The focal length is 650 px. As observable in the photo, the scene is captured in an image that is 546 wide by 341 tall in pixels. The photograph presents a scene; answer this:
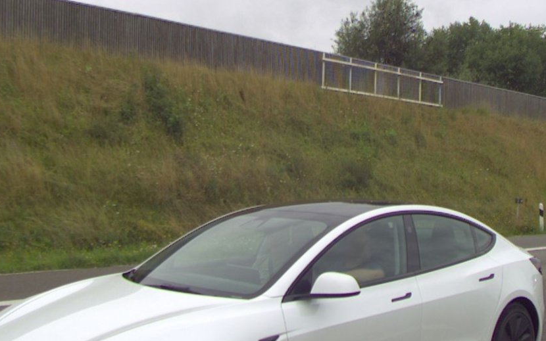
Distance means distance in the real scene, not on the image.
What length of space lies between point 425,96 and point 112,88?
73.2ft

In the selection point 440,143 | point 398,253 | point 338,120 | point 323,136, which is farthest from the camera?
point 440,143

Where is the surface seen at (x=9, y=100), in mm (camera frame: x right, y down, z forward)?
(-8059, -2062, 20132)

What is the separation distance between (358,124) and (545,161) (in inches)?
549

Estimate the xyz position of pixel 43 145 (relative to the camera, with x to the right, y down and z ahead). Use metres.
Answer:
(-6.72, -0.70, 19.21)

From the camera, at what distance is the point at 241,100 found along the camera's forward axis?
27288 millimetres

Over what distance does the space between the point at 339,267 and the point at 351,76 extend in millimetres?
30985

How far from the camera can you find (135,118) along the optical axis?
22504 mm

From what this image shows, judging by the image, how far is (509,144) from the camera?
3806 centimetres

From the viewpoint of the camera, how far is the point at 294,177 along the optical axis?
23.4m

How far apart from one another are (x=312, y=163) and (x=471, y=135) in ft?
51.4

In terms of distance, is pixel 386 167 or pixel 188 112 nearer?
pixel 188 112

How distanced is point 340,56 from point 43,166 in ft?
68.6

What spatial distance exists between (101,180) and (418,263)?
15031 millimetres

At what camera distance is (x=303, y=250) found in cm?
569

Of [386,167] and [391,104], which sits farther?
[391,104]

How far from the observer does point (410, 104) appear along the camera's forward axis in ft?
118

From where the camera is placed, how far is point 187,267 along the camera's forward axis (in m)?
4.85

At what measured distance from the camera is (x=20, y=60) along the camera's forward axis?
21.8m

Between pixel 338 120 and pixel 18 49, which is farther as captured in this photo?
pixel 338 120

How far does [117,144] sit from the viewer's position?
68.8 ft

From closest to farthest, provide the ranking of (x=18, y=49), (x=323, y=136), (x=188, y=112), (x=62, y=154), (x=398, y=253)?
(x=398, y=253) < (x=62, y=154) < (x=18, y=49) < (x=188, y=112) < (x=323, y=136)

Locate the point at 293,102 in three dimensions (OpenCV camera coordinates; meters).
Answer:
(0.92, -3.00, 29.76)
